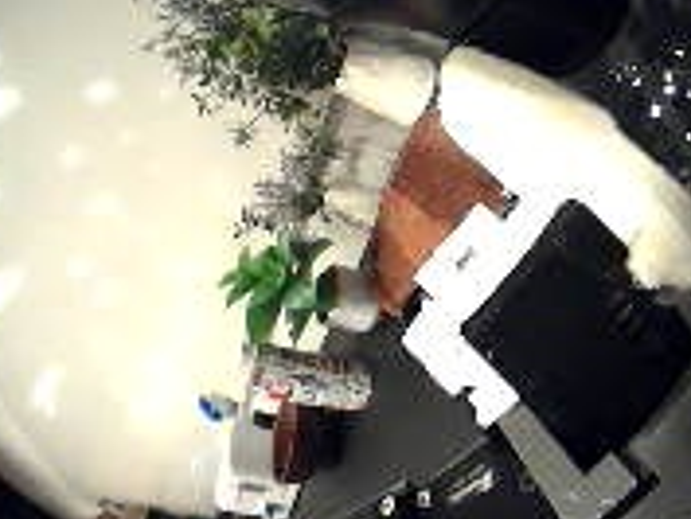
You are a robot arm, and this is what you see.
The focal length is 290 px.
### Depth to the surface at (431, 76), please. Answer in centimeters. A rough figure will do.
36 centimeters

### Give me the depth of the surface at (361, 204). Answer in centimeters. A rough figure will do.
47 centimeters

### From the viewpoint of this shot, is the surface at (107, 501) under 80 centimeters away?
no

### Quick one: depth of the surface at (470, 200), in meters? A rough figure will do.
0.26 meters

